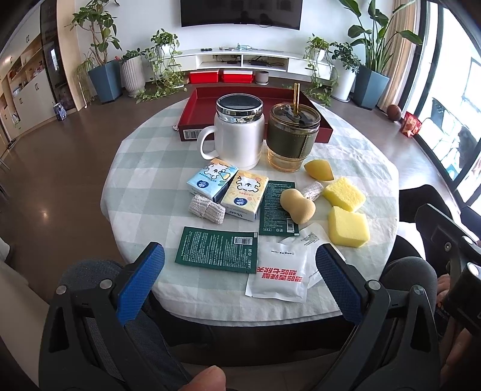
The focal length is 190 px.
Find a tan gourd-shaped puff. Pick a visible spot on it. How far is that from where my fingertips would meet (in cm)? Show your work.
Where the fingertips would meet: pixel (238, 240), depth ≈ 13.1 cm
Tan gourd-shaped puff: pixel (297, 205), depth ≈ 25.1 cm
Forward = object depth - fingertip depth = 25.1 - 13.1 = 12.0 cm
Right of the fingertips ≈ 8.2 cm
Down from the fingertips ≈ -1.6 cm
Straight-line distance = √(forward² + right² + down²) = √(12.0² + 8.2² + (-1.6)²) = 14.6 cm
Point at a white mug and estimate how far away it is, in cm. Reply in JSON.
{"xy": [239, 135], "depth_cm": 27.6}
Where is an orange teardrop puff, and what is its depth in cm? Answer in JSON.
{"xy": [319, 170], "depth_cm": 31.1}
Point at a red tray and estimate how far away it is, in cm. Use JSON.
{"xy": [198, 104], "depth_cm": 51.0}
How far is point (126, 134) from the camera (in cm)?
127.8
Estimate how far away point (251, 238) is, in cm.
25.2
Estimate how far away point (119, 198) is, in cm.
28.7
